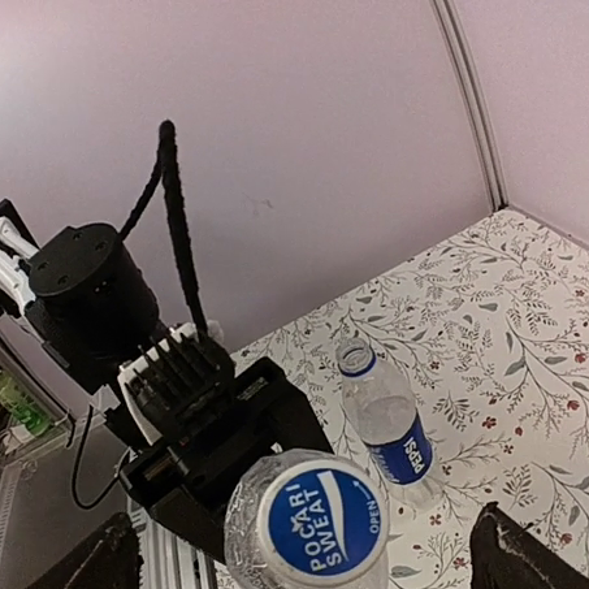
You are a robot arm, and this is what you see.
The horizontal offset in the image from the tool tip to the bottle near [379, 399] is six centimetres right.
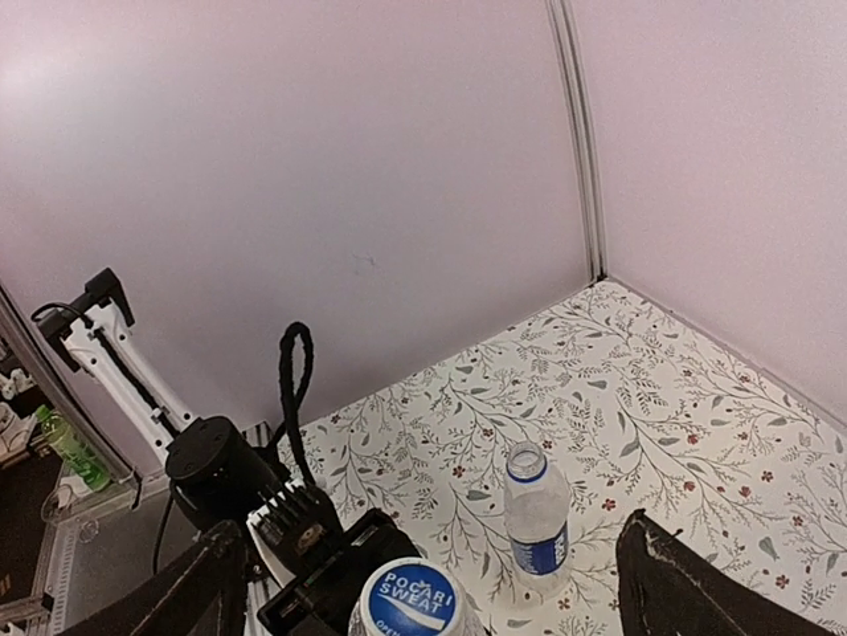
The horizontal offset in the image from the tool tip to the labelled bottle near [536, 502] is eight centimetres right.
